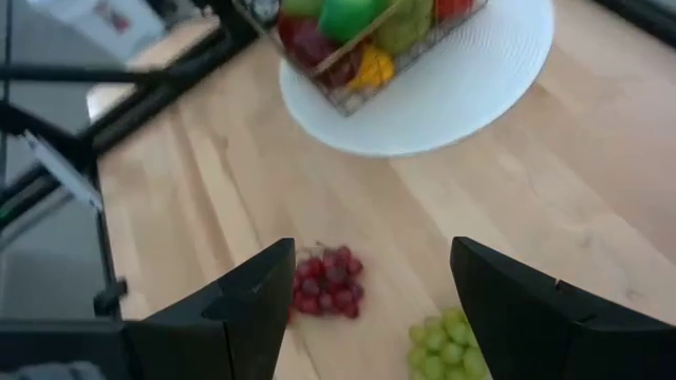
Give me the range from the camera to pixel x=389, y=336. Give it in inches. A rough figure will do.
Roughly 13in.
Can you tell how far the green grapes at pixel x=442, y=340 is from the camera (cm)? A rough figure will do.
Roughly 29cm.
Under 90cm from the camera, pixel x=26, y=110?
Yes.
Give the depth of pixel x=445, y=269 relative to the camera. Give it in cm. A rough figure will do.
Roughly 35cm.
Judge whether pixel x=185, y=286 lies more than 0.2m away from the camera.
Yes.
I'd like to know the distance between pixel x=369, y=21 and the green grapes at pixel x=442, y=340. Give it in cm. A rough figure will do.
Roughly 30cm.
